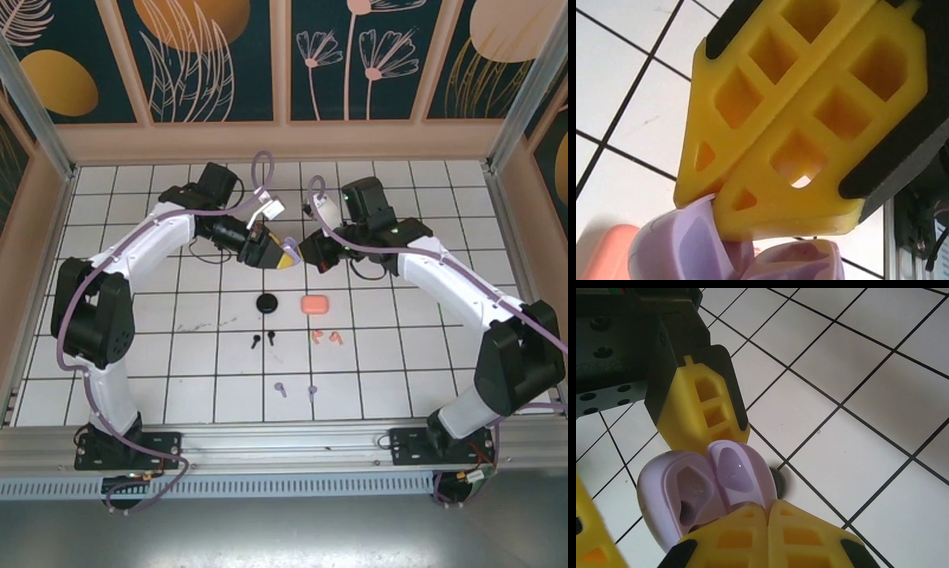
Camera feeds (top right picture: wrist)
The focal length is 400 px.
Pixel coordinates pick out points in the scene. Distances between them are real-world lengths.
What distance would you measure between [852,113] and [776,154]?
18 millimetres

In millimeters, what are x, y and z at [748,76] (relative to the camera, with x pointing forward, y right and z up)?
(87, -3, 14)

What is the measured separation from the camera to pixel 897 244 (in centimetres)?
43.9

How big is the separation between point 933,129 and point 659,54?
33.0 cm

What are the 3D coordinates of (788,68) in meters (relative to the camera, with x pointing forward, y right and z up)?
(0.089, 0.006, 0.015)

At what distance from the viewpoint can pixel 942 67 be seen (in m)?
0.070

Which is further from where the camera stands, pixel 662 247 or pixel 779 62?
pixel 779 62

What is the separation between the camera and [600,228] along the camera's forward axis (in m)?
0.270

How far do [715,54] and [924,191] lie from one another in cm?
44.4

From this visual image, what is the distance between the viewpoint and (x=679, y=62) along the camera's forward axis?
378 millimetres

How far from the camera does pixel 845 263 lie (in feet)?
1.250

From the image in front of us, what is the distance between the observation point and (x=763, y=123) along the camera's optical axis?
0.277ft

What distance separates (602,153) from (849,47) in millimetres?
254

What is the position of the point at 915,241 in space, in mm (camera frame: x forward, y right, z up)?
(452, 183, -121)

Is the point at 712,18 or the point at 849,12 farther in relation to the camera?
the point at 712,18

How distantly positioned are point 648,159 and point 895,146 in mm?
266

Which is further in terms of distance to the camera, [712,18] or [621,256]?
[712,18]

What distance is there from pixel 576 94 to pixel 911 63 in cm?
28.3

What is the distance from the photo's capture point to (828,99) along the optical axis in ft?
0.265

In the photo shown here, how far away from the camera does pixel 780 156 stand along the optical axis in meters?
0.085

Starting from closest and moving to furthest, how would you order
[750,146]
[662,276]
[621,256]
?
[662,276]
[750,146]
[621,256]

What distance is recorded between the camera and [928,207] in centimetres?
48.5

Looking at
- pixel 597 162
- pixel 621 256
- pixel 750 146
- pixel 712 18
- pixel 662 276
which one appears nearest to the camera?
pixel 662 276
